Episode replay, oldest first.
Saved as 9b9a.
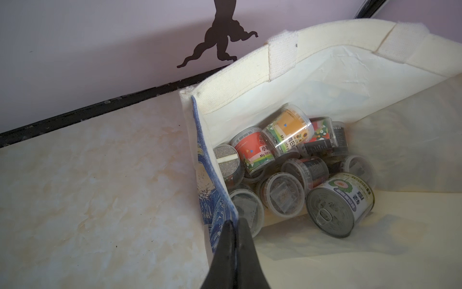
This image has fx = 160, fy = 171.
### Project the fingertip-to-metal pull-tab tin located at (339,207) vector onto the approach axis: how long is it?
around 115 millimeters

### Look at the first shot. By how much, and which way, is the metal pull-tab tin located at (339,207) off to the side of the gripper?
right 166 millimeters

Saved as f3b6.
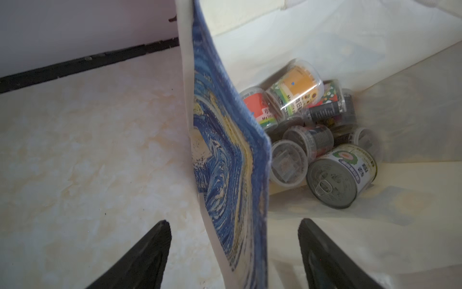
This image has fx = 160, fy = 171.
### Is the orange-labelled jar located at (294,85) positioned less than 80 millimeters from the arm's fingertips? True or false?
false

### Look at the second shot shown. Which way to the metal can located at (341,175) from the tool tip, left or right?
right

